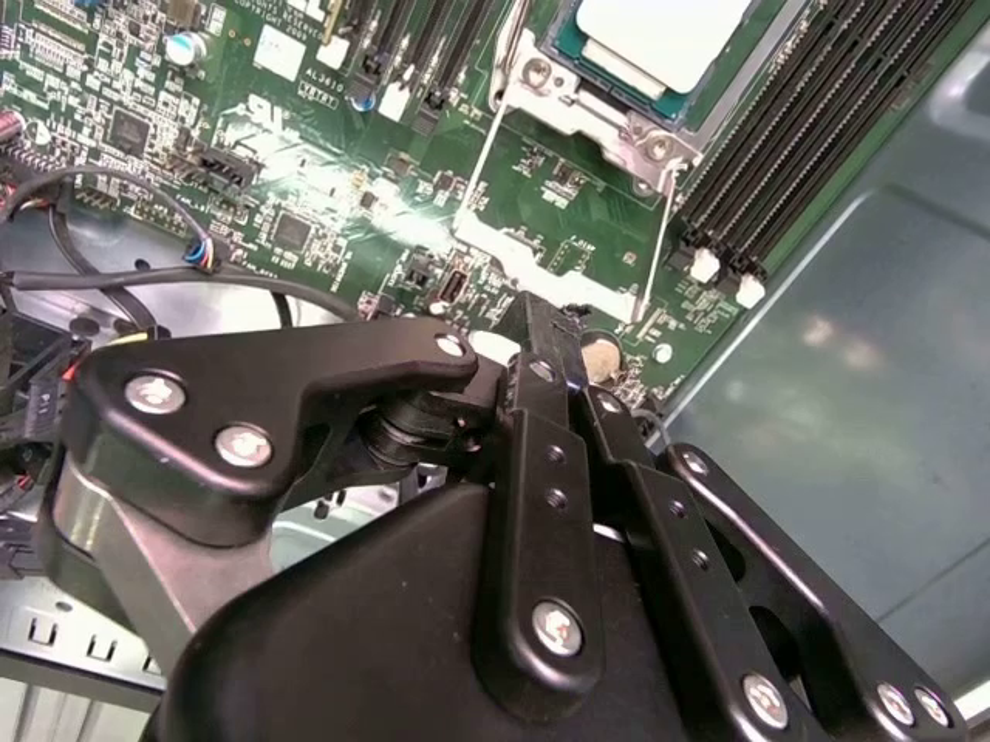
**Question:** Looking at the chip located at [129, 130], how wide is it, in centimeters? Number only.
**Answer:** 1.2

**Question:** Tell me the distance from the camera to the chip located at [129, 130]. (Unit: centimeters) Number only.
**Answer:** 19.7

